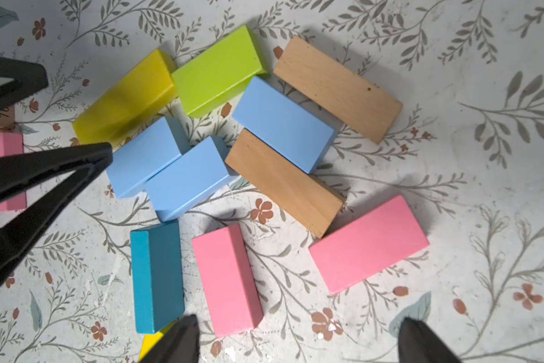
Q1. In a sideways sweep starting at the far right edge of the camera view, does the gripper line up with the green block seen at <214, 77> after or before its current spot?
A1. after

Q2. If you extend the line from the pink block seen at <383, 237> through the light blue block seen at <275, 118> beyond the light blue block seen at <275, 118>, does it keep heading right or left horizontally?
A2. left

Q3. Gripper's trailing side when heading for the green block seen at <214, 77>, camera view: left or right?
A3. right

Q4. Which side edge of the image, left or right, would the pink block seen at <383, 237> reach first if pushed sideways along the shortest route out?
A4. right

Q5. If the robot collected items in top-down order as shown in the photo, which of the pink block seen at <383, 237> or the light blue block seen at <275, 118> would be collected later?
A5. the pink block

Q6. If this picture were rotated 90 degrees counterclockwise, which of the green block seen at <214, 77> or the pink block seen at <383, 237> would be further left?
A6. the green block

